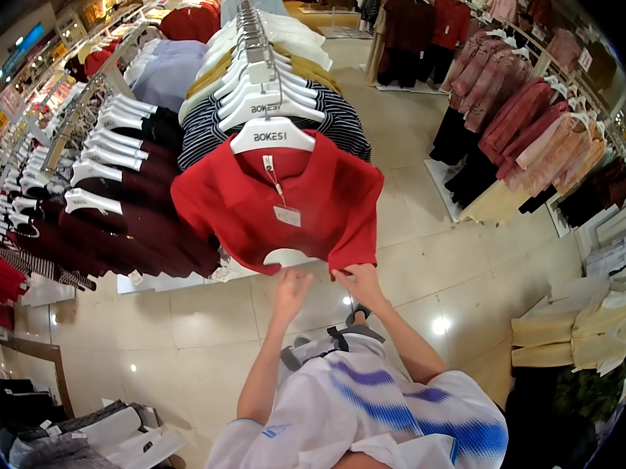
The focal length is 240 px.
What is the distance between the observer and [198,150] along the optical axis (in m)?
0.414

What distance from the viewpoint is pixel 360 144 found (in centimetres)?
47.6

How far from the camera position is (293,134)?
13.46 inches

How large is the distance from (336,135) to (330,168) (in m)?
0.109

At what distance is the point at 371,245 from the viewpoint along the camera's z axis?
51.7 centimetres

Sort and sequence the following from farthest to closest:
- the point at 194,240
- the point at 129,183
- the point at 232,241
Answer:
the point at 232,241 → the point at 194,240 → the point at 129,183

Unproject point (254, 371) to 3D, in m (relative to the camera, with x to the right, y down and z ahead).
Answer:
(-0.114, 0.279, 0.420)

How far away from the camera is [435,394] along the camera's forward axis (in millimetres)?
241

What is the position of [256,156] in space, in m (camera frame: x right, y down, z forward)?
(-0.097, -0.137, 0.396)

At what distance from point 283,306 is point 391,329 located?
8.69 inches

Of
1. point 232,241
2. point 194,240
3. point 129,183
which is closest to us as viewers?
point 129,183

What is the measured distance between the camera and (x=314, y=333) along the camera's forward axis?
1365 millimetres

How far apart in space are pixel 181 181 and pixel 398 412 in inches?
19.23

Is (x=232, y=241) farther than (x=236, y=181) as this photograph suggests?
Yes

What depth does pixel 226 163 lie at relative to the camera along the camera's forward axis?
35.4cm

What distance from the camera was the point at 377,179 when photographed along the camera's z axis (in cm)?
42.7

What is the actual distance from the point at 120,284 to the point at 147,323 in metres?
0.395

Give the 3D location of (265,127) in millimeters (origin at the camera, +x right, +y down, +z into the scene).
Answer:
(-69, -158, 327)

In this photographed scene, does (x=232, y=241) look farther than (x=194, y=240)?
Yes

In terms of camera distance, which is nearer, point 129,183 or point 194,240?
point 129,183

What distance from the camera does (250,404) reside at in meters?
0.380

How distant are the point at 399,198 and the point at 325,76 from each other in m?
1.604

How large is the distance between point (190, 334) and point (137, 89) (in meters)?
1.434
